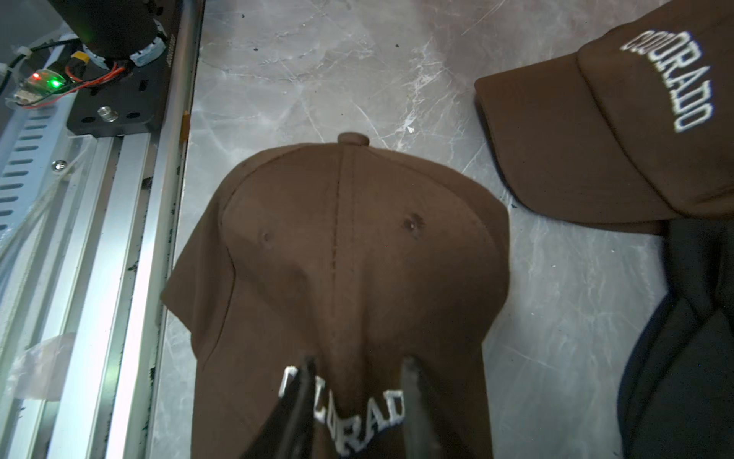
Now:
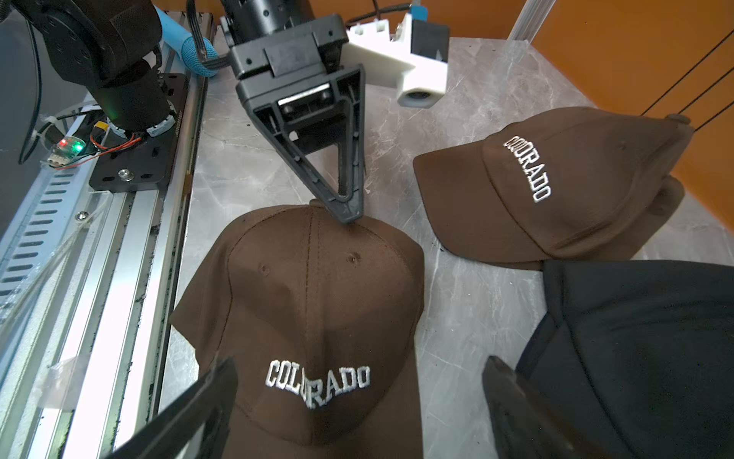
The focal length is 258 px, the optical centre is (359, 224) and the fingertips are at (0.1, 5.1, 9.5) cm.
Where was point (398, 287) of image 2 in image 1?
[481, 269]
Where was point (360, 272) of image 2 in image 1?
[423, 247]
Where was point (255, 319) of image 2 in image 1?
[265, 303]
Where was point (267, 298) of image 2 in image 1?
[277, 281]
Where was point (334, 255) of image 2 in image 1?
[379, 218]
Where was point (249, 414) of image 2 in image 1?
[256, 432]
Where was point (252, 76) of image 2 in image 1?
out of view
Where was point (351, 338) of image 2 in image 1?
[402, 352]
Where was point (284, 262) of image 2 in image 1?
[298, 229]
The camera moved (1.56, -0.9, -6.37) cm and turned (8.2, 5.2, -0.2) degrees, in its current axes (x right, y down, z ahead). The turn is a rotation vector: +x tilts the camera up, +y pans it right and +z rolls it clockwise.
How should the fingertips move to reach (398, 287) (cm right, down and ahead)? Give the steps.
Same point in image 1: (481, 269)
Lens distortion: small
With the camera's turn undone = (481, 269) rotated by (-8.2, -5.2, 0.2) degrees = (457, 306)
Shift in x = 457 - 398 = 59 px
Pixels from centre = 457 - 359 = 98 px
Depth = (focal length * move right - pixels from centre * move ahead) / shift = (258 * 1.56 - 98 * (-6.37)) / 59 = (402.48 - (-624.26)) / 59 = 1026.74 / 59 = 17.4 cm
Right of the camera: about 2.7 cm
Down from the camera: about 4.0 cm
From the fingertips = (right, down, depth) - fingertips = (2.7, 4.0, 17.4) - (0.1, 5.1, 9.5) = (2.6, -1.1, 7.9) cm
Between the fingers? no
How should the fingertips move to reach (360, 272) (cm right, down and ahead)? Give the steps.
Same point in image 1: (423, 247)
Lens distortion: small
With the camera's turn undone = (423, 247) rotated by (-8.2, -5.2, 0.2) degrees = (400, 284)
Shift in x = 400 - 360 = 40 px
Pixels from centre = 400 - 359 = 41 px
Depth = (focal length * move right - pixels from centre * move ahead) / shift = (258 * 1.56 - 41 * (-6.37)) / 40 = (402.48 - (-261.17)) / 40 = 663.65 / 40 = 16.6 cm
Right of the camera: about 0.1 cm
Down from the camera: about 2.9 cm
From the fingertips = (right, down, depth) - fingertips = (0.1, 2.9, 16.6) - (0.1, 5.1, 9.5) = (0.0, -2.2, 7.1) cm
Between the fingers? no
